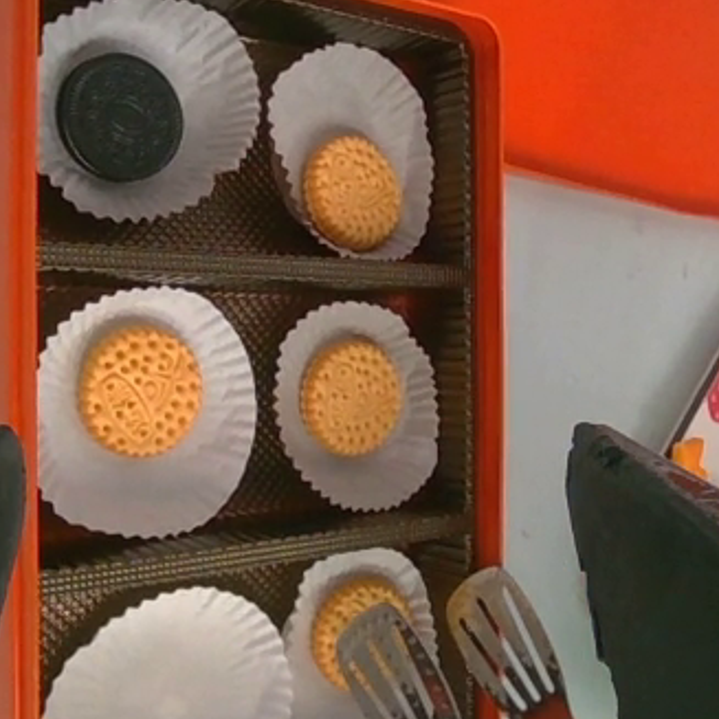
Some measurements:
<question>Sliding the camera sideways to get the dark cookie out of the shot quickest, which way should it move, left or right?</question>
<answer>right</answer>
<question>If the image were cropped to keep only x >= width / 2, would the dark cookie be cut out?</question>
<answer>yes</answer>
